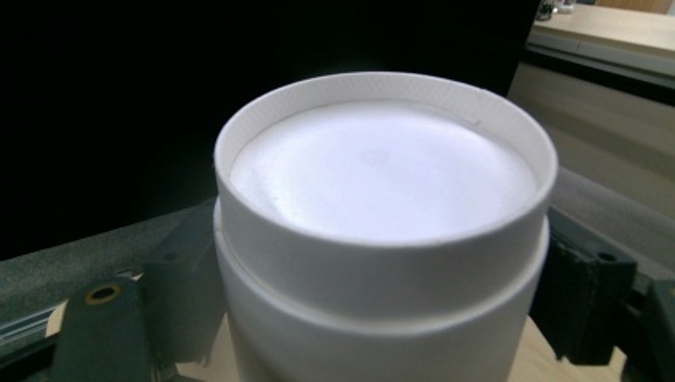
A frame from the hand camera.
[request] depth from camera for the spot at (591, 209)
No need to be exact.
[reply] 61 inches
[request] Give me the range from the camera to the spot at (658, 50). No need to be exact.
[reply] 41 inches
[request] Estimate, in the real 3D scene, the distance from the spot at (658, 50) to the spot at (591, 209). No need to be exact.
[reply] 30 inches
